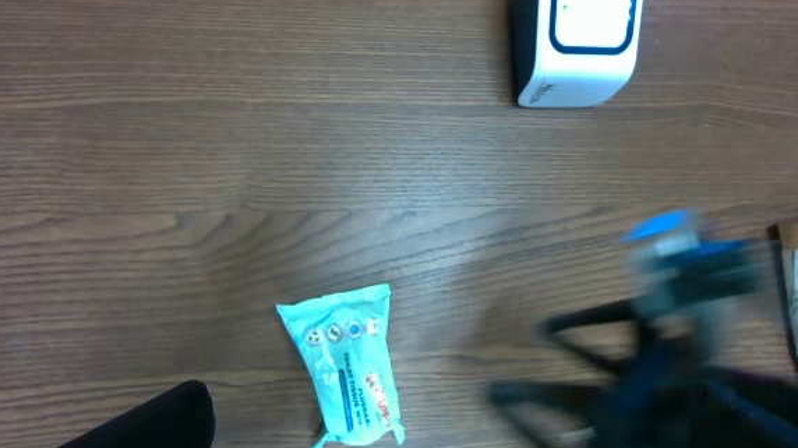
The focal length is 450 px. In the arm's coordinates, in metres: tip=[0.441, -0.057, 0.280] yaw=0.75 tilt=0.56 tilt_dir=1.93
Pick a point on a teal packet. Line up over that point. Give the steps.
Teal packet: at (336, 323)
Spot straight below the gripper: (364, 309)
Offset right in the picture ≈ -0.021 m
Offset up in the picture ≈ -0.011 m
Picture right, in the arm's axes = (cos(yaw), sin(yaw)) = (cos(0.75), sin(0.75)) = (0.732, 0.682)
Picture up, in the arm's axes = (-sin(yaw), cos(yaw)) = (-0.682, 0.732)
Move = offset right · picture right + offset up · picture up = -0.021 · (0.732, 0.682) + (-0.011) · (-0.682, 0.732) = (-0.008, -0.022) m
New position = tip + move = (0.441, -0.057) + (-0.008, -0.022) = (0.433, -0.079) m
Distance to move = √((-0.008)² + (-0.022)²) = 0.023 m
Lined up before moving (within 0.02 m)? 0.023 ≥ 0.02, so no
